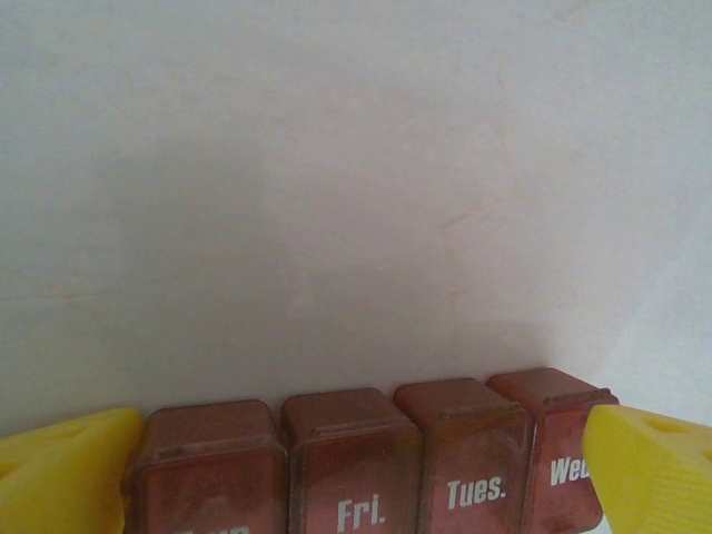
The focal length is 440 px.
How much further from the camera does point (408, 106) appear to be than point (39, 287)? Tell me briefly.
The gap is 20 mm.
Measure the containers at (367, 455) to point (546, 68), straight line. Tell me briefly.
It comes to 103 mm.
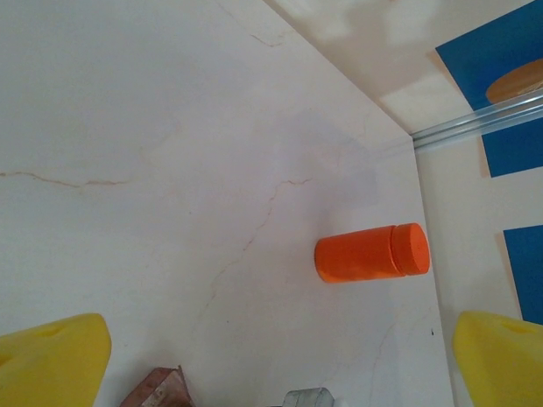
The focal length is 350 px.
How much further from the camera does the bottle at (370, 253) appear to be than point (158, 69)? Tell me briefly.
The gap is 62 mm.
Measure point (127, 320) to the containers at (156, 391), straight line. Tell me briefly.
It comes to 47 mm.
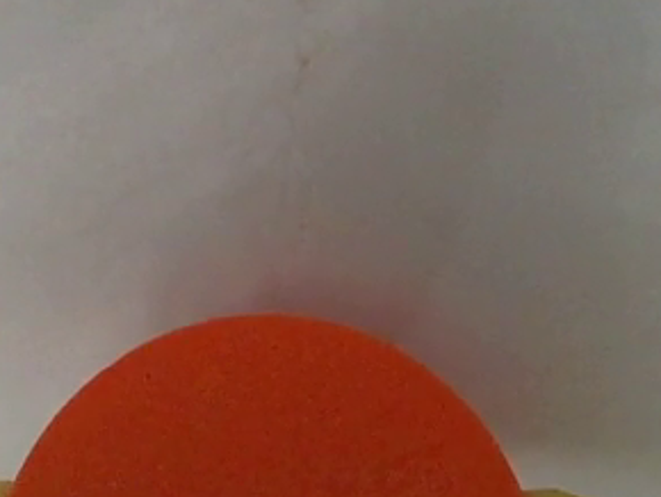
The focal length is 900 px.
Measure point (235, 343) to point (128, 140), straight line. Tell me briefly.
It comes to 33 mm.
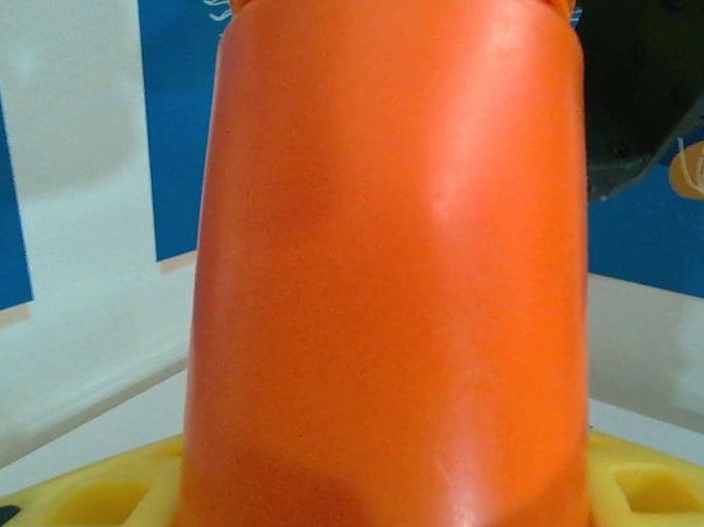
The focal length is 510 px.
Measure point (20, 165) to point (69, 491), straight line. Tell me briefly.
It comes to 420 mm.
